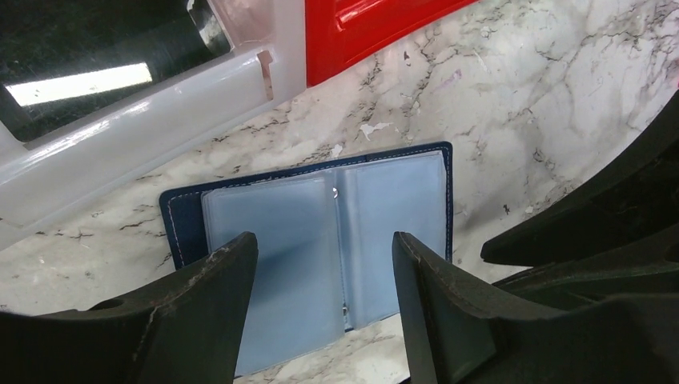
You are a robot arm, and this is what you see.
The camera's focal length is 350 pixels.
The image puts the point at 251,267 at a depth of 0.135 meters.
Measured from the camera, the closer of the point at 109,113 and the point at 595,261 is the point at 109,113.
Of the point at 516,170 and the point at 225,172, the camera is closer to the point at 225,172.
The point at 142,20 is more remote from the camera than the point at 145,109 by 0.029 meters.
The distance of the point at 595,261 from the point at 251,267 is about 0.144 meters.
